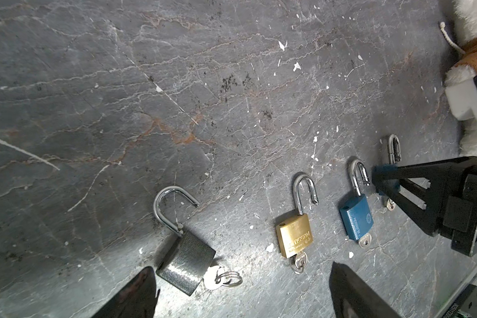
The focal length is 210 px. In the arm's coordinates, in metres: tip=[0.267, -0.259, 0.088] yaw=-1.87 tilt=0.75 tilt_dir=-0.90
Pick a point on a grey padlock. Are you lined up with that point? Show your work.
Grey padlock: at (184, 266)
Where the gripper would land, going straight down: (200, 247)
Gap right in the picture: about -0.013 m
Gap up in the picture: about -0.010 m
Picture right, in the arm's axes = (cos(yaw), sin(yaw)) = (cos(-1.87), sin(-1.87)) = (-0.295, -0.956)
Picture up, in the arm's axes = (-sin(yaw), cos(yaw)) = (0.956, -0.295)
Move = gap right * picture right + gap up * picture up = -0.013 * (-0.295, -0.956) + (-0.010) * (0.956, -0.295) = (-0.006, 0.015) m
Target = tip + move = (0.267, -0.259) + (-0.006, 0.015) = (0.261, -0.244) m
Length of the move = sqrt((-0.006)^2 + 0.015^2) = 0.016 m
Lined up (within 0.02 m)? 0.016 < 0.02, so yes
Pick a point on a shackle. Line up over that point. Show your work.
Shackle: at (302, 176)
Where the gripper would land, going straight down: (200, 247)
Gap right in the picture: about 0.100 m
Gap up in the picture: about 0.050 m
Picture right, in the arm's axes = (cos(yaw), sin(yaw)) = (cos(-1.87), sin(-1.87)) = (-0.295, -0.956)
Picture up, in the arm's axes = (-sin(yaw), cos(yaw)) = (0.956, -0.295)
Move = gap right * picture right + gap up * picture up = 0.100 * (-0.295, -0.956) + 0.050 * (0.956, -0.295) = (0.018, -0.110) m
Target = tip + move = (0.267, -0.259) + (0.018, -0.110) = (0.285, -0.369) m
Length of the move = sqrt(0.018^2 + (-0.110)^2) = 0.111 m
Lined up before moving (within 0.02 m)? 0.111 >= 0.02, so no
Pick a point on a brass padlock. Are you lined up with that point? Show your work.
Brass padlock: at (293, 231)
Where the gripper would land, going straight down: (200, 247)
Gap right in the picture: about 0.085 m
Gap up in the picture: about 0.002 m
Picture right, in the arm's axes = (cos(yaw), sin(yaw)) = (cos(-1.87), sin(-1.87)) = (-0.295, -0.956)
Picture up, in the arm's axes = (-sin(yaw), cos(yaw)) = (0.956, -0.295)
Move = gap right * picture right + gap up * picture up = 0.085 * (-0.295, -0.956) + 0.002 * (0.956, -0.295) = (-0.023, -0.082) m
Target = tip + move = (0.267, -0.259) + (-0.023, -0.082) = (0.244, -0.341) m
Length of the move = sqrt((-0.023)^2 + (-0.082)^2) = 0.085 m
Lined up (within 0.02 m)? 0.085 >= 0.02, so no
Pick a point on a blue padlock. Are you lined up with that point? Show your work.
Blue padlock: at (357, 217)
Where the gripper would land, going straight down: (200, 247)
Gap right in the picture: about 0.171 m
Gap up in the picture: about 0.010 m
Picture right, in the arm's axes = (cos(yaw), sin(yaw)) = (cos(-1.87), sin(-1.87)) = (-0.295, -0.956)
Picture up, in the arm's axes = (-sin(yaw), cos(yaw)) = (0.956, -0.295)
Move = gap right * picture right + gap up * picture up = 0.171 * (-0.295, -0.956) + 0.010 * (0.956, -0.295) = (-0.041, -0.166) m
Target = tip + move = (0.267, -0.259) + (-0.041, -0.166) = (0.226, -0.425) m
Length of the move = sqrt((-0.041)^2 + (-0.166)^2) = 0.171 m
Lined up (within 0.02 m)? 0.171 >= 0.02, so no
